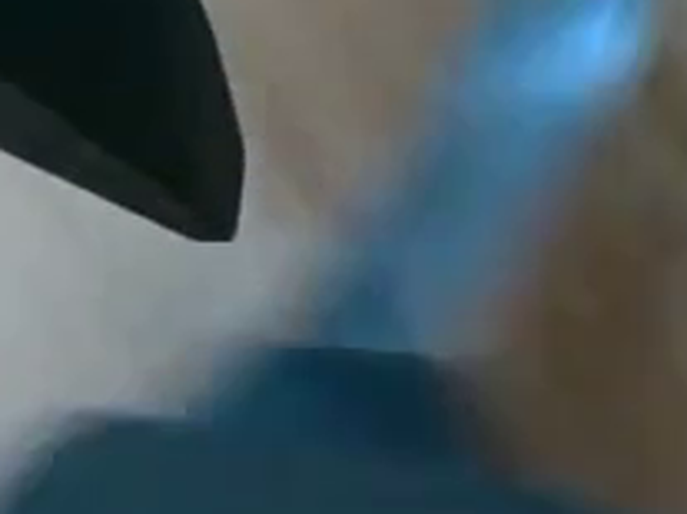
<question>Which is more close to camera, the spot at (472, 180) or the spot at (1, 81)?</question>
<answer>the spot at (1, 81)</answer>
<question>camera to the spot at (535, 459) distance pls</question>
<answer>~0.109 m</answer>
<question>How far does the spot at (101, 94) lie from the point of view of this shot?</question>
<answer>~0.084 m</answer>
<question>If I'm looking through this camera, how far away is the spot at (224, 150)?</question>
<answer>~0.101 m</answer>
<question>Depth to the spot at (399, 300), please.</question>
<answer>~0.116 m</answer>
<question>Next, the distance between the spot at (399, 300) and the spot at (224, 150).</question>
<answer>~0.026 m</answer>
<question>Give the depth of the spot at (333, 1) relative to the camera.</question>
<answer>~0.122 m</answer>
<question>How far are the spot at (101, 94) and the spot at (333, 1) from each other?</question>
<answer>~0.045 m</answer>
